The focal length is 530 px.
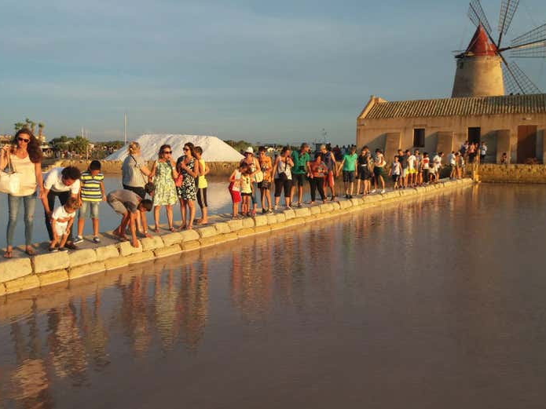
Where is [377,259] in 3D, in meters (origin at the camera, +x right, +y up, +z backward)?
(1.58, -0.83, -8.14)

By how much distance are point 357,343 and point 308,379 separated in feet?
2.76

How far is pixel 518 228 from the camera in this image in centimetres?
1154

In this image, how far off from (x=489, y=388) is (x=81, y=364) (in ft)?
9.70

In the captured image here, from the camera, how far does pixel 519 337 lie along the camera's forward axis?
4702mm

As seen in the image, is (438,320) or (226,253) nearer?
(438,320)

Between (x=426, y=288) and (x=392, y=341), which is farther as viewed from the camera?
(x=426, y=288)

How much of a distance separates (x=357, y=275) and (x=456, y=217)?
24.0 feet

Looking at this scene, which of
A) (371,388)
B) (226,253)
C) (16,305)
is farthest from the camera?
(226,253)

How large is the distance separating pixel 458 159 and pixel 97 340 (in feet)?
84.9

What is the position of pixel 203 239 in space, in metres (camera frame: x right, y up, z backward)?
(-1.22, -0.61, -9.26)

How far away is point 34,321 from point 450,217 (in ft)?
34.9

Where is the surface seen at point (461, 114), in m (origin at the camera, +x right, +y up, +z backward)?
(11.50, 5.51, -32.92)

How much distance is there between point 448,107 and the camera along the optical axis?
34.1m

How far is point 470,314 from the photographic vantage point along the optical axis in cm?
539

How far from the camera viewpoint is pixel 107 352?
424 cm

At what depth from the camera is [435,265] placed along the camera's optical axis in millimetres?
7711

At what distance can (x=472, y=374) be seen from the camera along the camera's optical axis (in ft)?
13.0

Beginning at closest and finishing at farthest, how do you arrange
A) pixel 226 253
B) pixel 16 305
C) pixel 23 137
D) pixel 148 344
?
pixel 148 344 → pixel 16 305 → pixel 23 137 → pixel 226 253

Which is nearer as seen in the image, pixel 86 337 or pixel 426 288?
pixel 86 337

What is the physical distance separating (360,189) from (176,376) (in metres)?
18.6

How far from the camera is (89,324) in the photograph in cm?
492

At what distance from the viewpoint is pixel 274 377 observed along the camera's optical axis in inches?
151
